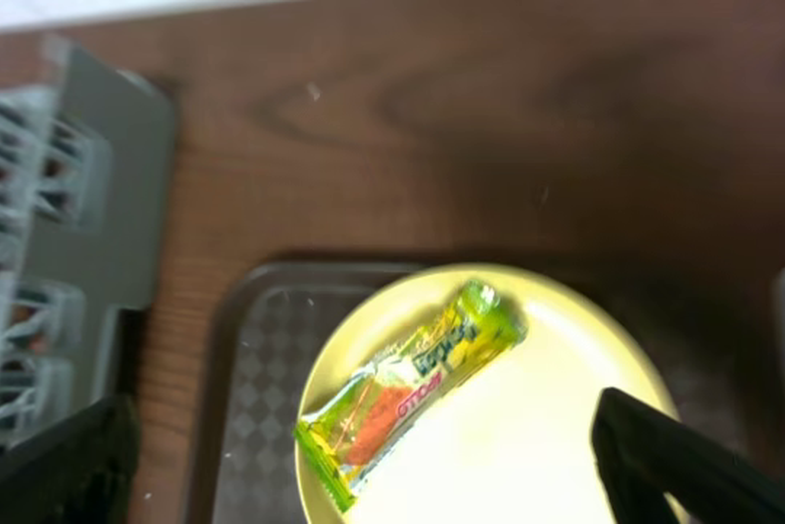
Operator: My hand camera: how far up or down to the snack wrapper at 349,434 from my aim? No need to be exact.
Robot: 122 mm down.
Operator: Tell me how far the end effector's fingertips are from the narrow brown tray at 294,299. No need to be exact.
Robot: 209 mm.
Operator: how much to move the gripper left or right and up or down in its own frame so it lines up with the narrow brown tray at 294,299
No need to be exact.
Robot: 40 mm left; 76 mm down.
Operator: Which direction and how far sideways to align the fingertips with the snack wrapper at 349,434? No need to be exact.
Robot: 4 mm left.
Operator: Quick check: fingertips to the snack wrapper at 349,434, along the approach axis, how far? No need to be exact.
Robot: 122 mm.
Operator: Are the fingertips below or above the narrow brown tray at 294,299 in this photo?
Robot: Below.
